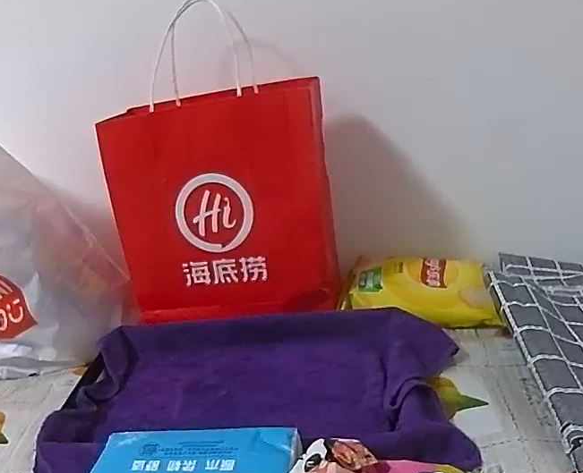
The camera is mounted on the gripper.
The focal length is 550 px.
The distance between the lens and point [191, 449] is 36.7cm.
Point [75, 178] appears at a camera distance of 71.0cm.
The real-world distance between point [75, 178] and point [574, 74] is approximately 64.3cm.
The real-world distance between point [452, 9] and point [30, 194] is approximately 51.5cm.
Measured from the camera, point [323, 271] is 57.5cm away.
